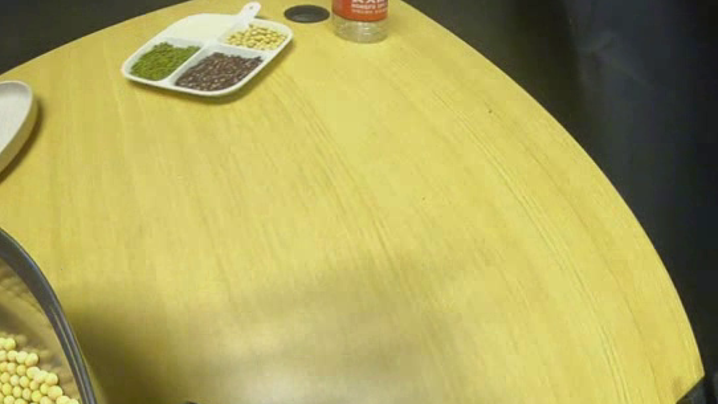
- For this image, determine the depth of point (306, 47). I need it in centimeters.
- 44.8 centimeters
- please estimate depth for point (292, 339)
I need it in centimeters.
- 24.4 centimeters
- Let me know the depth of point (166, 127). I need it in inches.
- 14.3 inches
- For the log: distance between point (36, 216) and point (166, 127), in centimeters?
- 15.4 centimeters
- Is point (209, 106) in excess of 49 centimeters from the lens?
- no
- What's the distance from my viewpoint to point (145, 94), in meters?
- 0.399 meters
